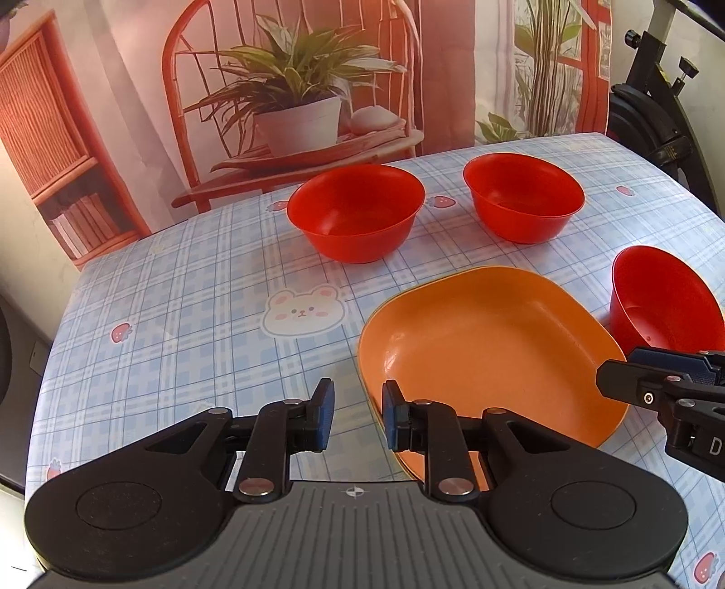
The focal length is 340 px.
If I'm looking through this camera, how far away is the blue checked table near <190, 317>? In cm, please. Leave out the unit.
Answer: 25.0
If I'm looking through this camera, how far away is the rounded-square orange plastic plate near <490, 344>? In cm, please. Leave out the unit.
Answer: 18.8
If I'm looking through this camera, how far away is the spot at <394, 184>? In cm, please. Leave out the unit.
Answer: 27.0
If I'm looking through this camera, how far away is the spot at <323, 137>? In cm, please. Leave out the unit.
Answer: 46.4
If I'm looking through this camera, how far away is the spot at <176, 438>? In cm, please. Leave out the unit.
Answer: 7.5
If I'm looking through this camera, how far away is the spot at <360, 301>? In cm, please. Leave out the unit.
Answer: 23.6
